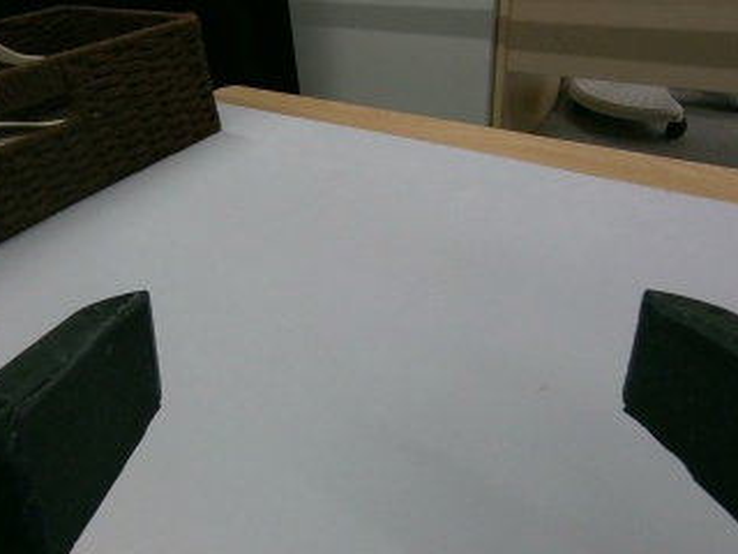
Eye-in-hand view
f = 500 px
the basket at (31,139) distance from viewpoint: 39.5 centimeters
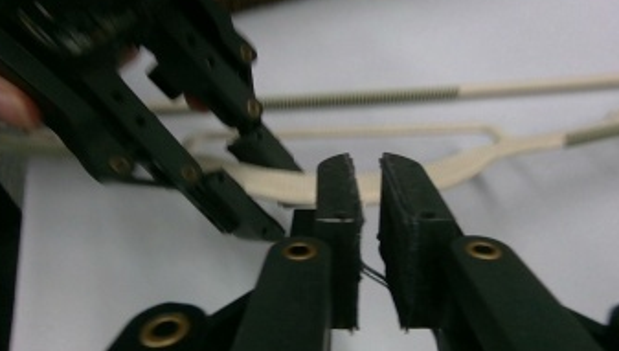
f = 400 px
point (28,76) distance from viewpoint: 11.4 centimeters
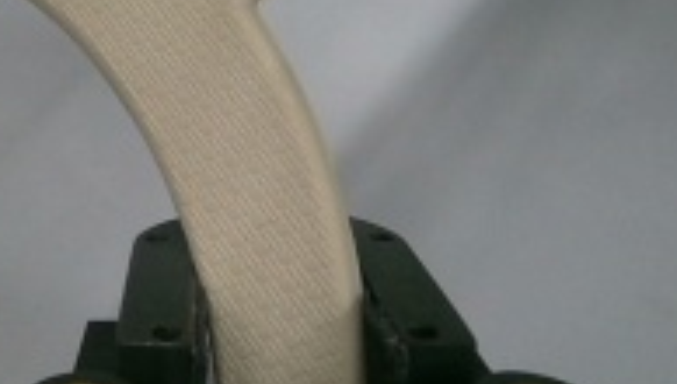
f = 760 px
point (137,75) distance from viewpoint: 7.8 centimeters
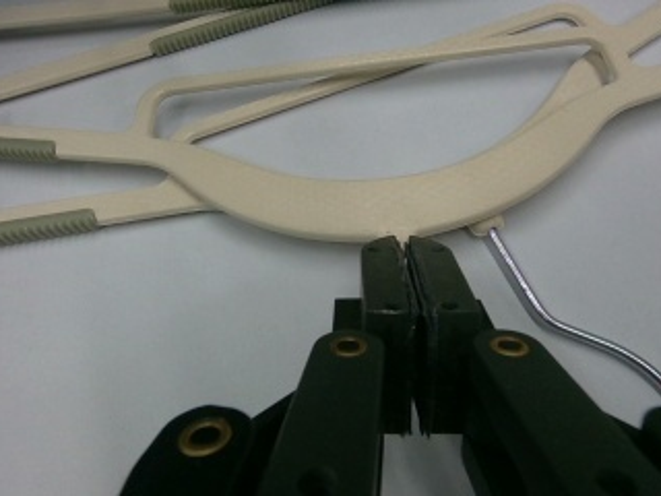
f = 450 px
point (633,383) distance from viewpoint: 9.2 centimeters
